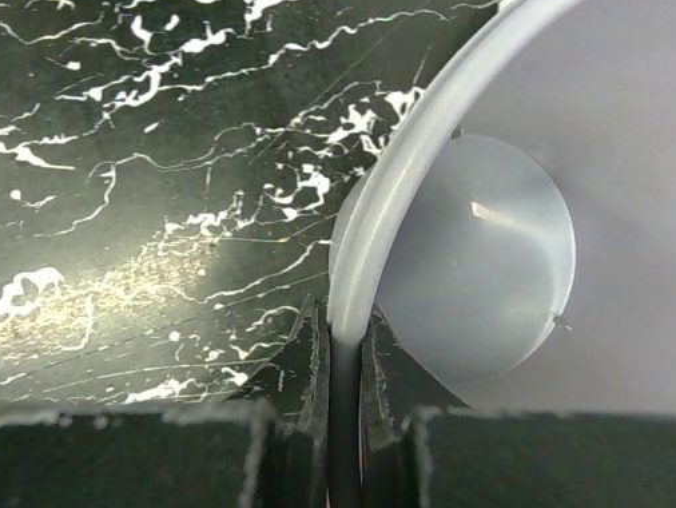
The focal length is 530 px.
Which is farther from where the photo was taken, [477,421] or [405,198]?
[405,198]

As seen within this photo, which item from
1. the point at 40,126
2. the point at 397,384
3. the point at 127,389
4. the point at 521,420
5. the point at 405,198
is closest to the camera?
the point at 521,420

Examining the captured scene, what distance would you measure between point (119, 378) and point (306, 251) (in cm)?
15.7

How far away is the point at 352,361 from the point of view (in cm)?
11.3

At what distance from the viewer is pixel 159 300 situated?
0.365 m

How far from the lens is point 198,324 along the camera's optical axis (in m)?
0.372

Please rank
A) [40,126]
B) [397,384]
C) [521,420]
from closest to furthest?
[521,420], [397,384], [40,126]

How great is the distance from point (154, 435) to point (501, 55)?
4.07 inches

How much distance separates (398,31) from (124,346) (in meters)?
0.294

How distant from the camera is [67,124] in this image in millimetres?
341

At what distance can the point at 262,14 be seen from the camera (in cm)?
35.3

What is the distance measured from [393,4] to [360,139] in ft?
0.323

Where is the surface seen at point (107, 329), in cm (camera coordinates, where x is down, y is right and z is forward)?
(5.2, -15.7, 36.2)

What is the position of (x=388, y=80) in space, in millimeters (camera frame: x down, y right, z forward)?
(-125, 36, 374)

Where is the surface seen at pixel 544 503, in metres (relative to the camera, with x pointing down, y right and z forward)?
(0.015, 0.012, 0.030)

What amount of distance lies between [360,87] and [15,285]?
26.8 cm

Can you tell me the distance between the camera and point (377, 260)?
0.113 metres

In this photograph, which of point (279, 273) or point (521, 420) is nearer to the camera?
point (521, 420)

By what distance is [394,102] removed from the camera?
1.237 ft

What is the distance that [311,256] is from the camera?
381mm

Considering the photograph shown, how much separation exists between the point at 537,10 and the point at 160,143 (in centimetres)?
29.2

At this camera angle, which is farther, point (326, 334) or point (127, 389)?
point (127, 389)

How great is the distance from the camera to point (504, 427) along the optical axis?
1.30 inches
